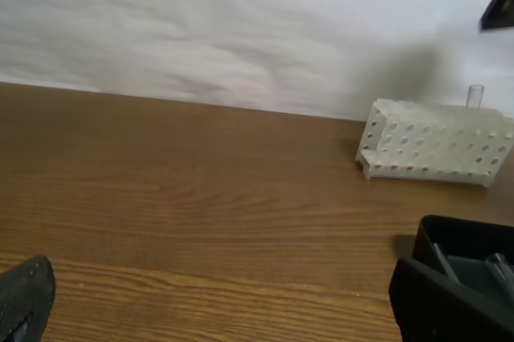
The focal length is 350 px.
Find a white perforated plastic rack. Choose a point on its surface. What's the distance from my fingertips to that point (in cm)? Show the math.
Where the fingertips would meet: at (221, 278), depth ≈ 9.7 cm
White perforated plastic rack: at (442, 143), depth ≈ 44.2 cm
Ahead = object depth − fingertip depth = 44.2 − 9.7 = 34.5 cm
Right of the fingertips ≈ 28.5 cm
Down from the fingertips ≈ -4.6 cm
Distance = √(ahead² + right² + down²) = √(34.5² + 28.5² + (-4.6)²) = 45.0 cm
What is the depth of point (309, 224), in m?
0.38
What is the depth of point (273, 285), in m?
0.30
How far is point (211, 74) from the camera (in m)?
0.60
